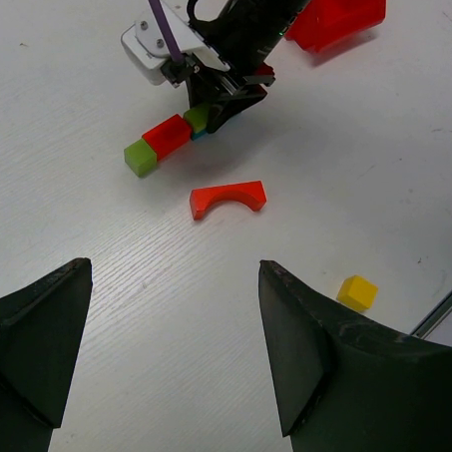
Is the green wooden cube at pixel (140, 156) more than 1.2 cm in width? (yes/no)
=> yes
Estimate the width of the red block at pixel (171, 135): is it below 5 cm? (yes/no)
=> yes
Does the green wooden cube at pixel (140, 156) have to shift right or left so it's in the horizontal middle of the photo?
=> right
